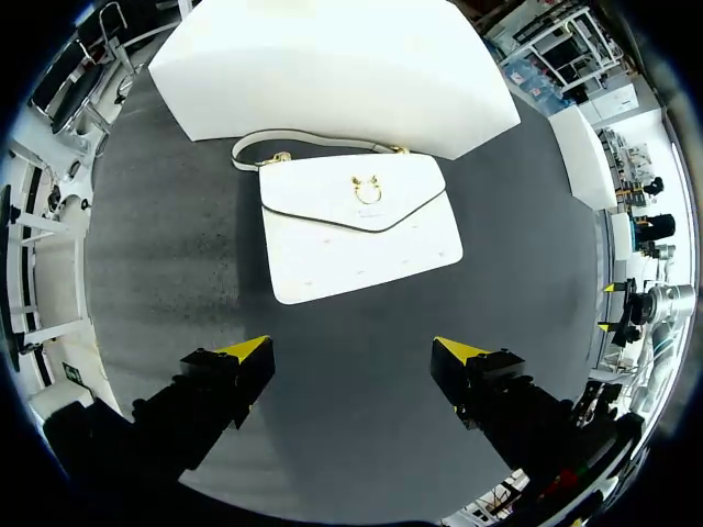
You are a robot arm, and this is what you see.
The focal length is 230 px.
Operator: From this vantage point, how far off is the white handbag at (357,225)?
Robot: around 20.3 centimetres
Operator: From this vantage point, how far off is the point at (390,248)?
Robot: around 21.4 centimetres
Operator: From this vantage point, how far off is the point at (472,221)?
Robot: around 32.8 centimetres
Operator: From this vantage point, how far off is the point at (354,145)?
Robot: around 27.4 centimetres
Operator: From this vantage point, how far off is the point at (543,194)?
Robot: around 41.0 centimetres
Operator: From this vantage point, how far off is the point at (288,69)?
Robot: around 13.3 centimetres
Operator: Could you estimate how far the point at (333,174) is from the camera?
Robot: around 20.6 centimetres
